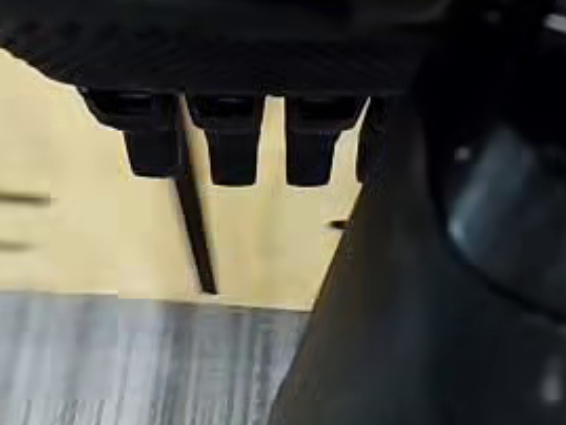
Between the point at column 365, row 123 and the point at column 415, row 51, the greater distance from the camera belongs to the point at column 365, row 123.
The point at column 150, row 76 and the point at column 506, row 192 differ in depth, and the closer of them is the point at column 506, row 192.
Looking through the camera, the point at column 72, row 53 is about 7.5 centimetres away.
